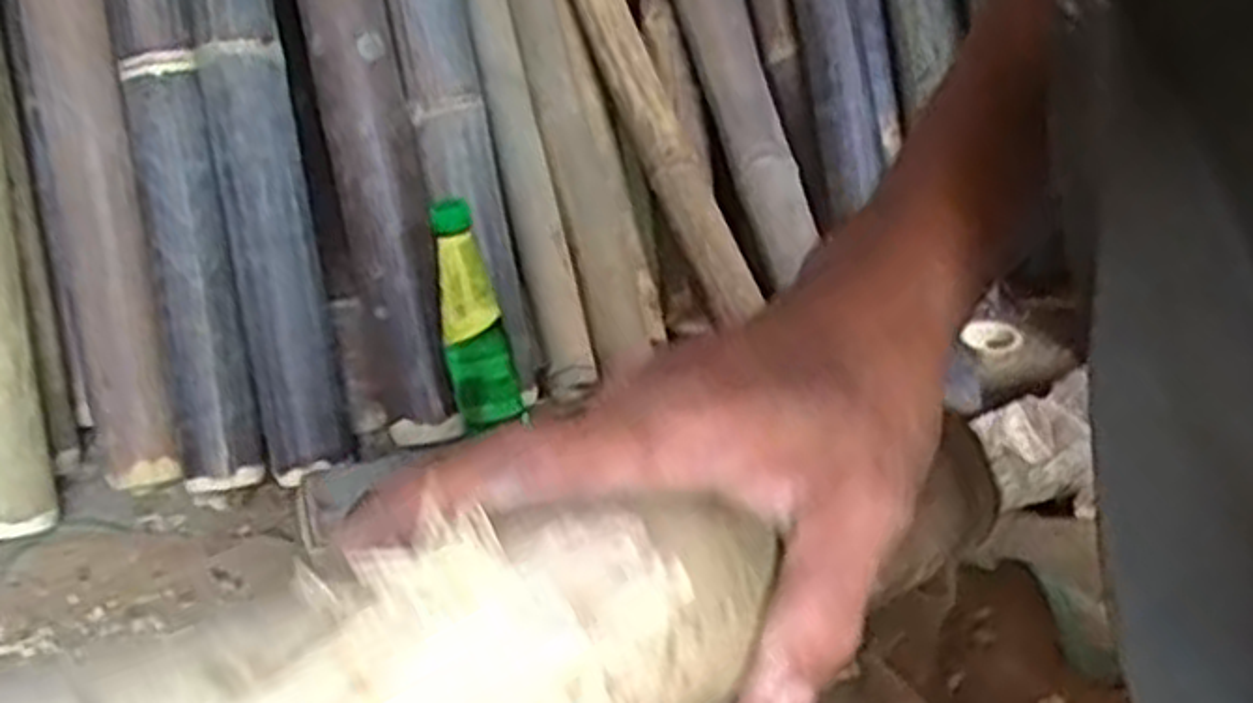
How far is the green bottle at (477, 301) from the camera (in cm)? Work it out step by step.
Edge pixels: (438, 200), (495, 425)
Actual size ≈ 19.1 cm
Size in the image = sqrt((495 - 438)^2 + (425 - 200)^2) = 232 px
Focal length ≈ 1290 px
Distance from the camera = focal length * actual size / size in the image = 1290 * 19.1 / 232 = 106.2 cm
